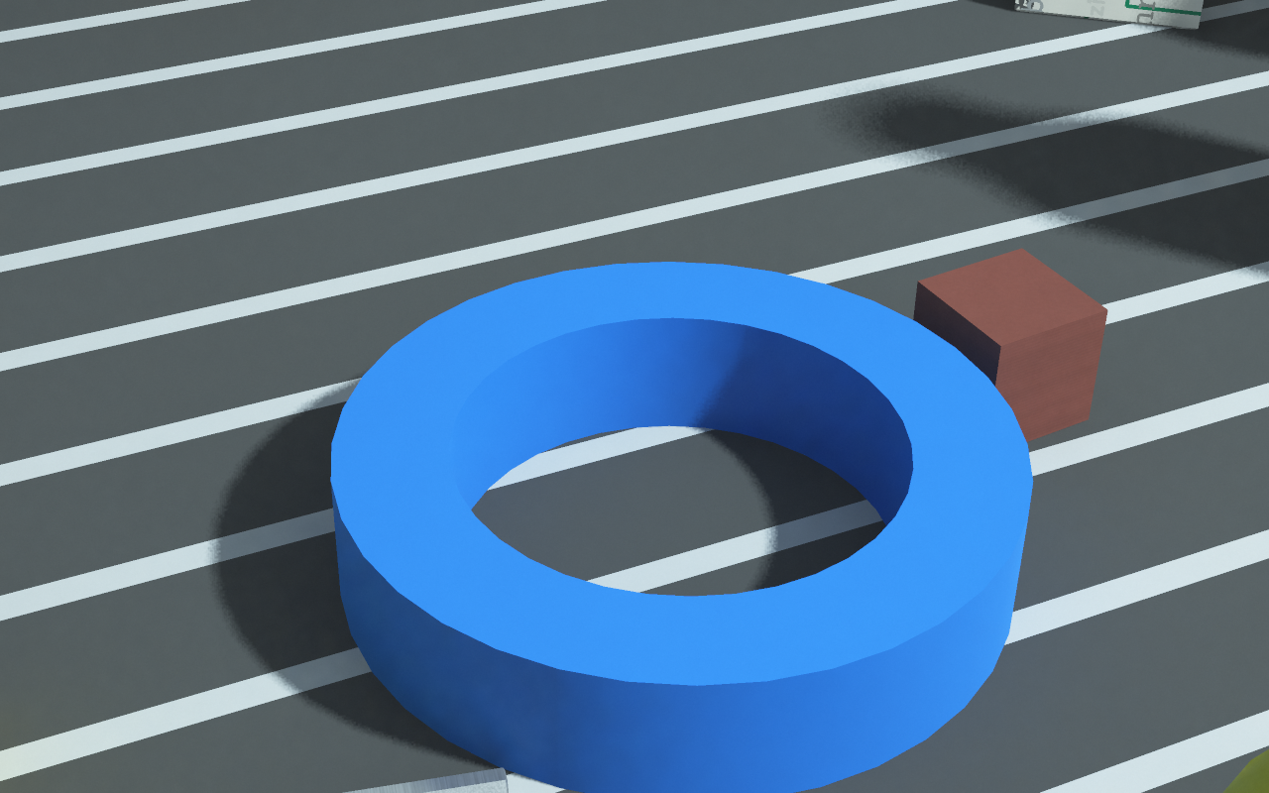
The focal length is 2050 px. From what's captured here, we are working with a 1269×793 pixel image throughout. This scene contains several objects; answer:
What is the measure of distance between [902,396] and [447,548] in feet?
0.280

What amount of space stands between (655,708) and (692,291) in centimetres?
10.4

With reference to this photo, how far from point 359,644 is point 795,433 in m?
0.092

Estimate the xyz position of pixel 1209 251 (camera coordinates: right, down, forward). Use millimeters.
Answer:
(122, -31, 437)

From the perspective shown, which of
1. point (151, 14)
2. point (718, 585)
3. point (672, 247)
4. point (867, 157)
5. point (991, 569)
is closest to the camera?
point (991, 569)

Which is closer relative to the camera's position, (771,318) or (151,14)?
(771,318)

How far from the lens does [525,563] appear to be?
31.2cm

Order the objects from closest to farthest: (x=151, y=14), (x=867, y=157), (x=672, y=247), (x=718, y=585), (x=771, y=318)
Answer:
(x=718, y=585), (x=771, y=318), (x=672, y=247), (x=867, y=157), (x=151, y=14)

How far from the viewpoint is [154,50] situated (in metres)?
0.507

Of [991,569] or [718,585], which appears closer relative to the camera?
[991,569]

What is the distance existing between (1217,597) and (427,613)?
0.444 ft

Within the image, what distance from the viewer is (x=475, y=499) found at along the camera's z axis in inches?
14.23

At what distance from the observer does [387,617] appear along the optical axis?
12.33 inches

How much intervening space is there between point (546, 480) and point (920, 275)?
104 millimetres

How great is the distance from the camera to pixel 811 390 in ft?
1.204

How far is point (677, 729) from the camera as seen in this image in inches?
11.65

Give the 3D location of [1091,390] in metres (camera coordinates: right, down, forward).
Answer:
(0.085, -0.001, 0.382)

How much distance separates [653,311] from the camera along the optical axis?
1.214 ft

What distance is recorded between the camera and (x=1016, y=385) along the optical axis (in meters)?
0.370

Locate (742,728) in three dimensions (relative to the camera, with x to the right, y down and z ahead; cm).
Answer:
(1.6, 4.8, 29.7)

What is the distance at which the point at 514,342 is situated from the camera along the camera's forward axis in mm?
361

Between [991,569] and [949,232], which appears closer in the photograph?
[991,569]

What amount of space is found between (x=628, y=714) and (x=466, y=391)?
0.076m
